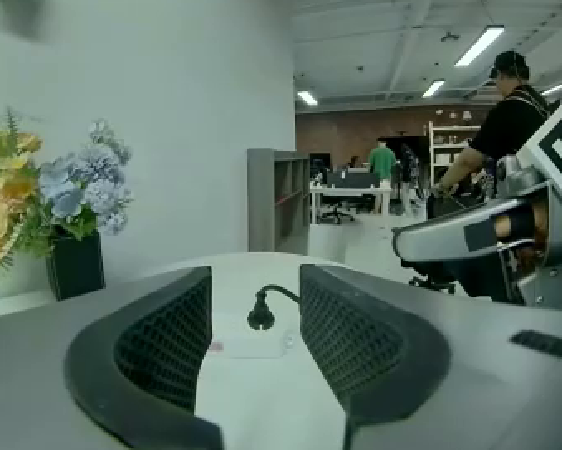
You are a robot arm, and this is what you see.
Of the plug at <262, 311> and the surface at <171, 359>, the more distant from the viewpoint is the plug at <262, 311>.
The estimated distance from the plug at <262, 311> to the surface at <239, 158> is 91.4 cm.
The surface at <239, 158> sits 113.3 cm from the camera.
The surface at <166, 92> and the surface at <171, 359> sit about 74.0 cm from each other.
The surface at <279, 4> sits 148.3 cm from the camera.
